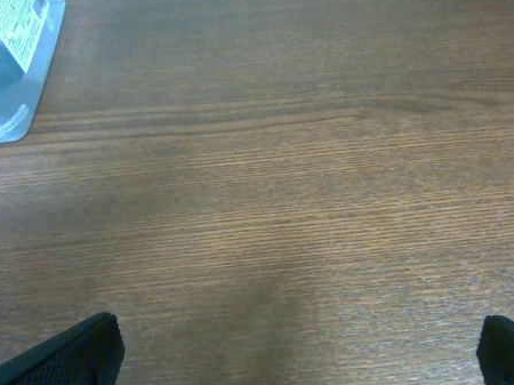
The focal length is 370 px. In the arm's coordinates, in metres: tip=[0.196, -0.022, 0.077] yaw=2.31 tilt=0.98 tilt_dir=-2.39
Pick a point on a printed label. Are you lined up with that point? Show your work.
Printed label: pixel (17, 14)
Spot straight below the gripper: (302, 374)
Error right in the picture ≈ -0.190 m
Error up in the picture ≈ 0.211 m
Picture right, in the arm's axes = (cos(yaw), sin(yaw)) = (cos(2.31), sin(2.31)) = (-0.674, 0.739)
Picture up, in the arm's axes = (-sin(yaw), cos(yaw)) = (-0.739, -0.674)
Move = error right × picture right + error up × picture up = -0.190 × (-0.674, 0.739) + 0.211 × (-0.739, -0.674) = (-0.028, -0.283) m
New position = tip + move = (0.196, -0.022) + (-0.028, -0.283) = (0.168, -0.305) m
Length of the move = √((-0.028)² + (-0.283)²) = 0.284 m
Lined up (within 0.02 m)? 0.284 ≥ 0.02, so no
